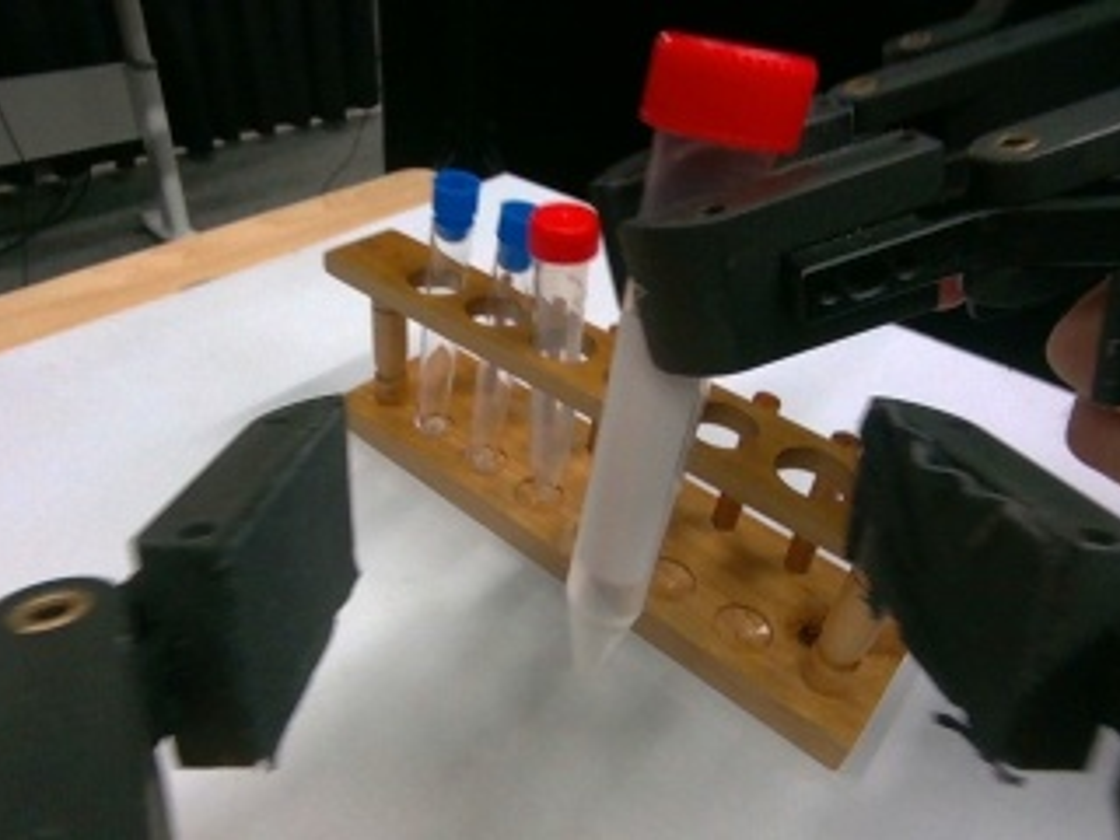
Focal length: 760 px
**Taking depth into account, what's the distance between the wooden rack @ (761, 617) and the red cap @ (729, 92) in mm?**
207

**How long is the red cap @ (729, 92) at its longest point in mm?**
20

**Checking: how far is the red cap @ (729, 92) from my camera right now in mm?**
92

